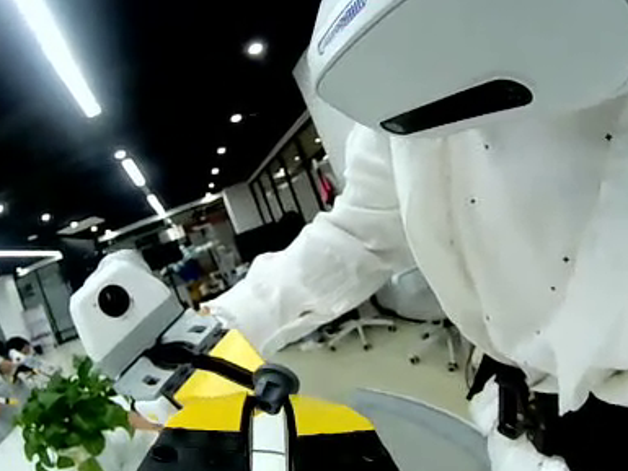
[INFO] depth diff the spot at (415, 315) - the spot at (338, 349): -0.5 m
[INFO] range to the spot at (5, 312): 4.1 m
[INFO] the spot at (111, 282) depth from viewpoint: 0.2 m
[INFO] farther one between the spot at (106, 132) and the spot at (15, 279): the spot at (15, 279)
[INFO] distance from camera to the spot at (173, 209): 5.3 m
